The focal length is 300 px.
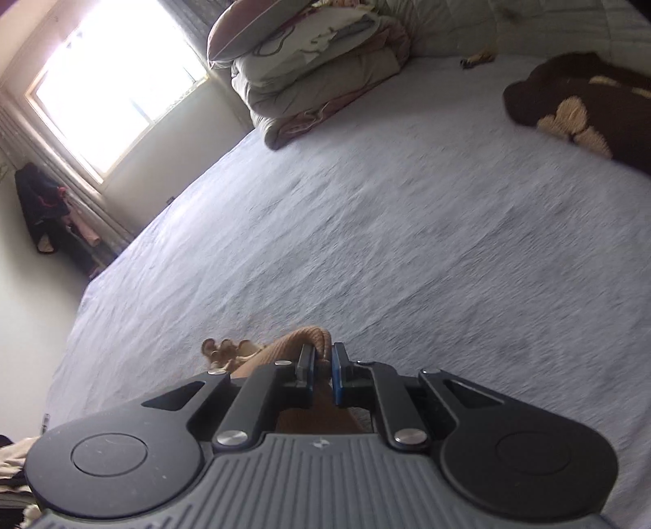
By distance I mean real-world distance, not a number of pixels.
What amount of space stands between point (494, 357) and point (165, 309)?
1.842 ft

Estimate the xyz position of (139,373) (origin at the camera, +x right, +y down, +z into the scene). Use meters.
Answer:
(-0.315, 0.171, 0.435)

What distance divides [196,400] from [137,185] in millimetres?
2708

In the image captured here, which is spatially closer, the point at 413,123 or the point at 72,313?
the point at 413,123

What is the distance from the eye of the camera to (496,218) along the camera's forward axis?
235 millimetres

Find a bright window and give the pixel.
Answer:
(113, 81)

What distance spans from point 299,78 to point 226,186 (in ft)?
1.275

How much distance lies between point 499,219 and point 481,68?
0.464 m

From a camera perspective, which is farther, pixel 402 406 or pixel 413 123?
pixel 413 123

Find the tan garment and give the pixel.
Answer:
[300,342]

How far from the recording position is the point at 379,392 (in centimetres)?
7.2

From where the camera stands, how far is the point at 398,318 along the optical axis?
23.6cm

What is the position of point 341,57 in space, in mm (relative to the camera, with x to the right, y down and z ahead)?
(54, -601, 680)

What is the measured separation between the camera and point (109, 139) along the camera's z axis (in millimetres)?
1935

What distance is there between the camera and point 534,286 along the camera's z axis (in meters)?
0.178

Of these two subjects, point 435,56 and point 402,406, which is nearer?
point 402,406

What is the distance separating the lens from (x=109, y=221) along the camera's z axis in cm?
207.0

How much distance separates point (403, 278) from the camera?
259mm

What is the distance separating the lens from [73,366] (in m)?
0.798
